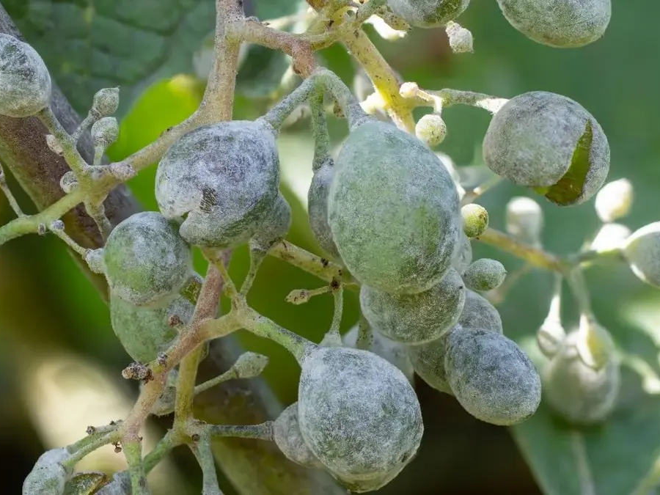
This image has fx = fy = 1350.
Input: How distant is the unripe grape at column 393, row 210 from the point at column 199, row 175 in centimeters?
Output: 1.6 cm
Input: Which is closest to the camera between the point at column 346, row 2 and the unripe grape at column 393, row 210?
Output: The unripe grape at column 393, row 210
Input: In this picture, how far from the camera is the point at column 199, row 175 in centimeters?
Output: 10.7 cm
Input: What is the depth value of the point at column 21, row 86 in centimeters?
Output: 11.6 cm
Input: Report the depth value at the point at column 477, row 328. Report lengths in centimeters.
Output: 13.2 cm
